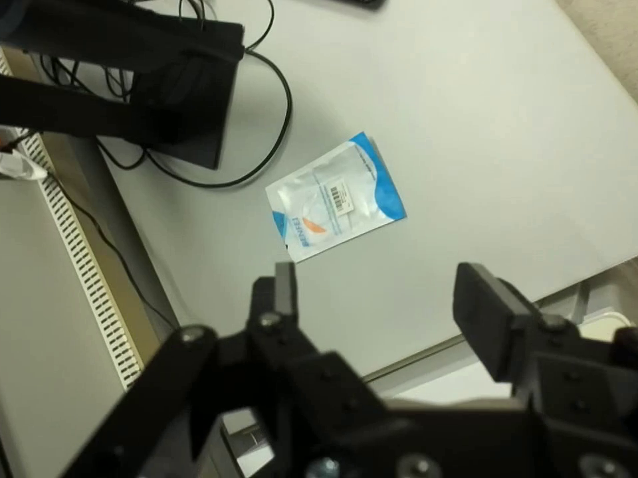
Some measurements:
closer to viewer the surface at (626, 30) vs the surface at (35, 321)	surface at (35, 321)
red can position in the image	not in the image
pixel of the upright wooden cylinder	not in frame
farther object (the surface at (147, 453) | the surface at (127, 319))	surface at (127, 319)
pouch position in the image	(337, 196)
